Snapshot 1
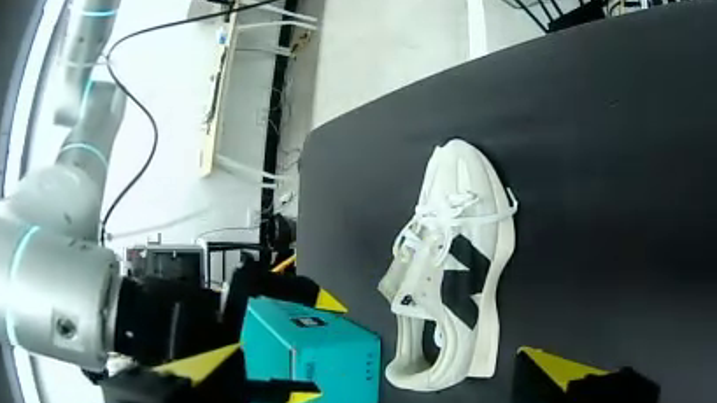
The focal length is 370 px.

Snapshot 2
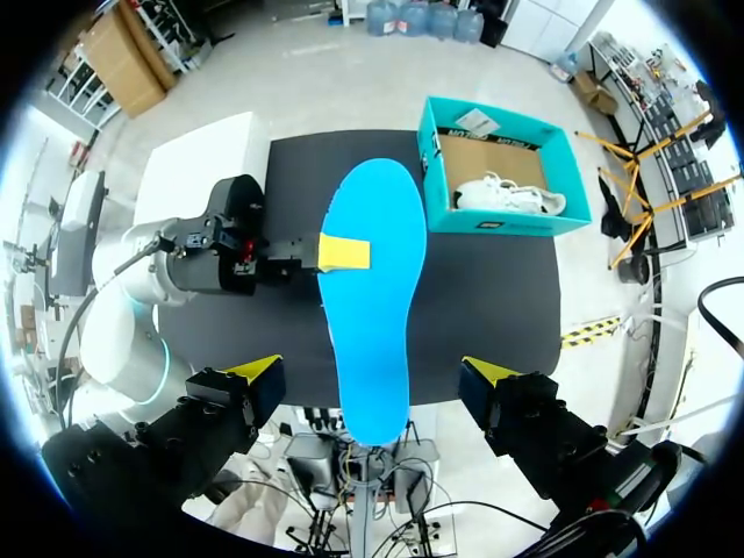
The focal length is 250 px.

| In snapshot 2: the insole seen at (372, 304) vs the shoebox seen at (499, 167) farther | the shoebox |
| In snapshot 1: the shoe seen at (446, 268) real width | 5 inches |
